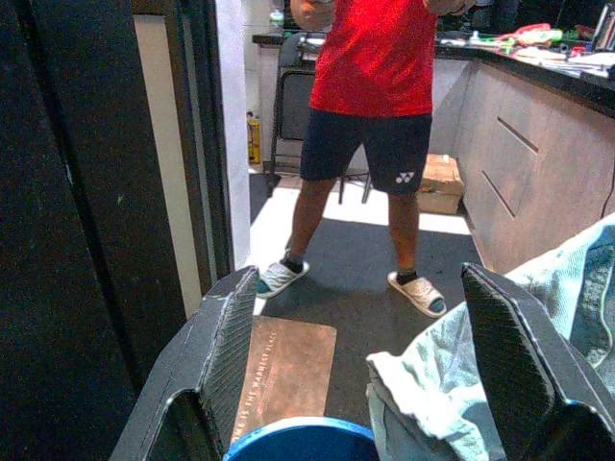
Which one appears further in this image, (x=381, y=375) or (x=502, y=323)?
(x=381, y=375)

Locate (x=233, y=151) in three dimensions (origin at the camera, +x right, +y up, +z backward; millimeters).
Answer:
(-234, 236, -1186)

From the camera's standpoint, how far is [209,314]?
0.087 metres

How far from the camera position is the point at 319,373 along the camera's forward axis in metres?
1.178

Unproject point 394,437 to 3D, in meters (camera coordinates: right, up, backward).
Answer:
(0.082, -0.204, -0.383)

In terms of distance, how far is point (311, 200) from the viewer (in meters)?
1.359

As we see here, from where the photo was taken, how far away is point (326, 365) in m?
1.205

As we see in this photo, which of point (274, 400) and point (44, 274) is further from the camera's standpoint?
point (274, 400)

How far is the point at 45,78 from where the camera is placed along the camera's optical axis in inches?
7.92

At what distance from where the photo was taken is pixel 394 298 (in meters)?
1.492

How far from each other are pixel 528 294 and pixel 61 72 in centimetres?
24.3

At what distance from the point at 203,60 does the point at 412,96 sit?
1.900ft

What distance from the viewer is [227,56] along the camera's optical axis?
105.9cm

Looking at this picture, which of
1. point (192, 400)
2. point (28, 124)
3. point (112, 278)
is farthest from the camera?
point (112, 278)

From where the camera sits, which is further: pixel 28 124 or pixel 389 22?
pixel 389 22

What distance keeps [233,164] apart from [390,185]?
49.9cm

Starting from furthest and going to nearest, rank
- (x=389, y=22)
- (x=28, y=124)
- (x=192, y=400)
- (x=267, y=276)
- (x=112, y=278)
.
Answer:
(x=267, y=276), (x=389, y=22), (x=112, y=278), (x=28, y=124), (x=192, y=400)

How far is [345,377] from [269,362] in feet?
0.769

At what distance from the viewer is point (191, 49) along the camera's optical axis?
3.113 feet

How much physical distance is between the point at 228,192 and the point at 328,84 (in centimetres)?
43.3

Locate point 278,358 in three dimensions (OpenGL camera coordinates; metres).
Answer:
(-0.101, -0.401, -1.219)

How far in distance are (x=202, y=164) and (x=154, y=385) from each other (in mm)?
1060

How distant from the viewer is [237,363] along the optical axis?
8.9 cm
